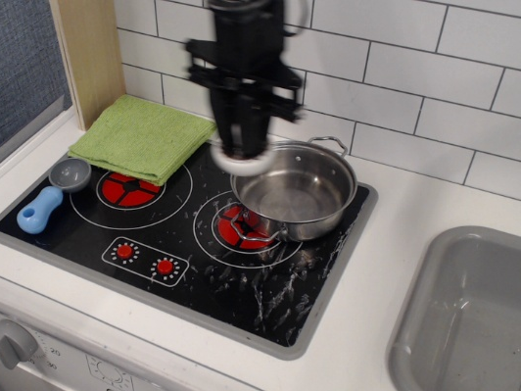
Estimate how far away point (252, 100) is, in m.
0.403
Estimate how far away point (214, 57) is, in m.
0.419
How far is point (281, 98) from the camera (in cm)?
40.5
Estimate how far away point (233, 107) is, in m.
0.442
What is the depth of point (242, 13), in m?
0.368
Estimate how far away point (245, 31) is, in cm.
37.9
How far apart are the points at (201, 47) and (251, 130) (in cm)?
7.3
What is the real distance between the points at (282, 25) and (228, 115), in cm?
7.4
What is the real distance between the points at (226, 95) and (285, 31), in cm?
5.9
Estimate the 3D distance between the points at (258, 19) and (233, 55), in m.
0.028
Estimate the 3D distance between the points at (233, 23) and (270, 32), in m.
0.032
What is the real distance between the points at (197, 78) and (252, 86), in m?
0.056
